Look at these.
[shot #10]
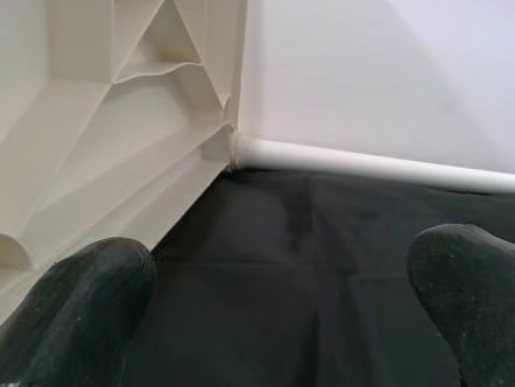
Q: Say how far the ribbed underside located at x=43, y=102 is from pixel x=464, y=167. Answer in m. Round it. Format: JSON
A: {"value_m": 0.51}
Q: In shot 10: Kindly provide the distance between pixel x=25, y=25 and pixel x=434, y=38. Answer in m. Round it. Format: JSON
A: {"value_m": 0.48}
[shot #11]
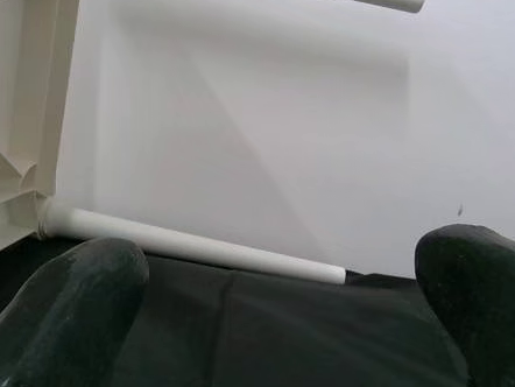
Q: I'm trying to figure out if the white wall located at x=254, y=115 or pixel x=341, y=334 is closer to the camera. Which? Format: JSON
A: {"value": "pixel x=341, y=334"}
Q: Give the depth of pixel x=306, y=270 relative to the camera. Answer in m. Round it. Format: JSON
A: {"value_m": 0.55}
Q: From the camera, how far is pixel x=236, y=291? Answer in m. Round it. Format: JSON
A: {"value_m": 0.46}
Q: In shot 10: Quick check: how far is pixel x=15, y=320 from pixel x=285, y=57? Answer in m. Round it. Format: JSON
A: {"value_m": 0.54}
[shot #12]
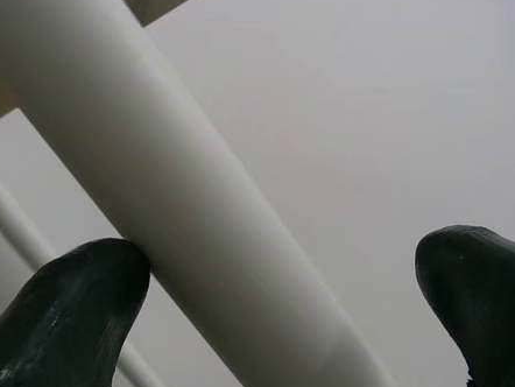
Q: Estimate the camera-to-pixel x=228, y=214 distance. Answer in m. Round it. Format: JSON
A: {"value_m": 0.09}
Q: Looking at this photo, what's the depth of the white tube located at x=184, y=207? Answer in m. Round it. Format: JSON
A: {"value_m": 0.09}
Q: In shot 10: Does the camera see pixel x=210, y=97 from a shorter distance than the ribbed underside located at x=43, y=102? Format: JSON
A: {"value": false}
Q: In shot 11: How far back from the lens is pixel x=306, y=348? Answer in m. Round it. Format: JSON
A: {"value_m": 0.36}
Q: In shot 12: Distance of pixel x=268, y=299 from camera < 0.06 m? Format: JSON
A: {"value": false}
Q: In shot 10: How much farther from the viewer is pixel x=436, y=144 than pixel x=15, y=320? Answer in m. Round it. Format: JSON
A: {"value_m": 0.52}
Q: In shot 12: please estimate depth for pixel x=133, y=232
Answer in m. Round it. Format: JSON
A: {"value_m": 0.09}
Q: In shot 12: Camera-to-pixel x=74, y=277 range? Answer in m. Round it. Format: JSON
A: {"value_m": 0.07}
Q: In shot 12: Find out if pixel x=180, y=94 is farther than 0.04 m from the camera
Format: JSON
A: {"value": true}
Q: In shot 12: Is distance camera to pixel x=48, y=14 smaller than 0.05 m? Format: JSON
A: {"value": false}
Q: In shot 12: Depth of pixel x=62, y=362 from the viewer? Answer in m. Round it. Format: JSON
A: {"value_m": 0.06}
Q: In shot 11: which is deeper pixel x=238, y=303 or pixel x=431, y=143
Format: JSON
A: {"value": "pixel x=431, y=143"}
